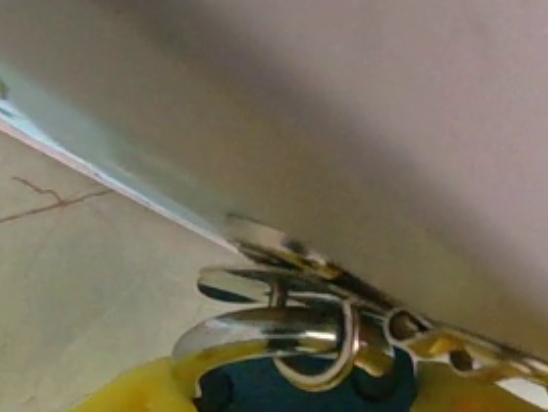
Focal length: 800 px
Identify whichever of the spot at pixel (276,47) and the spot at pixel (335,337) lies farther from the camera. the spot at pixel (335,337)
Identify whichever of the spot at pixel (66,339) and the spot at pixel (269,386) lies farther from the camera. the spot at pixel (66,339)
Identify whichever of the spot at pixel (143,243) and the spot at pixel (375,317) lies farther from the camera. the spot at pixel (143,243)
Depth of the spot at pixel (27,343) from the viewer? Roughly is fine. approximately 104 millimeters
